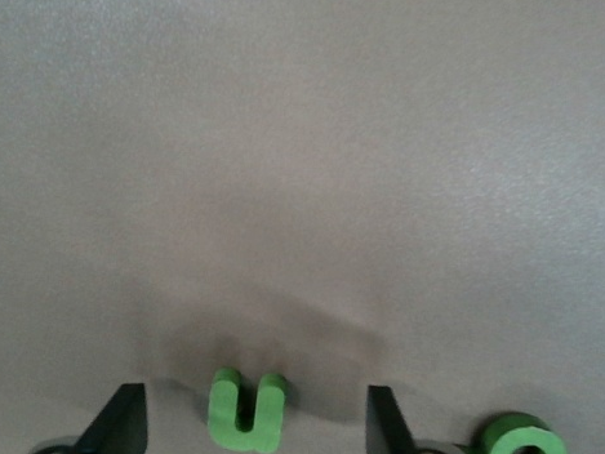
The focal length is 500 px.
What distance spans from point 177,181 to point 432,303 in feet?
0.280

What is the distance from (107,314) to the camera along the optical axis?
15.3cm

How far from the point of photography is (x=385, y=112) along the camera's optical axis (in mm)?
143

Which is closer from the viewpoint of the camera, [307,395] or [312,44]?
[312,44]

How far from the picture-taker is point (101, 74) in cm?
13.9

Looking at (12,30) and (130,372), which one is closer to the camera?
(12,30)

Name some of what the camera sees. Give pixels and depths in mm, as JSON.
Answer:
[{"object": "small green u-shaped letter", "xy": [245, 439], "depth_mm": 152}, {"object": "round green letter", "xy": [514, 448], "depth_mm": 156}]

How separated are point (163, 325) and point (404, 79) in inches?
4.05

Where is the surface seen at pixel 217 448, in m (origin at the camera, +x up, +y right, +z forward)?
(-0.074, -0.028, 0.164)

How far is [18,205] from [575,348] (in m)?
0.177

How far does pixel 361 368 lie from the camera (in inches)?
6.23

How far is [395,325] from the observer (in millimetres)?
156

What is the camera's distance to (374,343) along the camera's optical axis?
0.157m

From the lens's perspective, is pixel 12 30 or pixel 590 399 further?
pixel 590 399

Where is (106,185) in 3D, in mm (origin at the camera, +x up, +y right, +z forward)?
(12, -58, 145)

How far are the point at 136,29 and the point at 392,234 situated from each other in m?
0.093

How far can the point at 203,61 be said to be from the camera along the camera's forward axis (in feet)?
0.456

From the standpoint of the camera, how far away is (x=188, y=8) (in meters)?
0.136
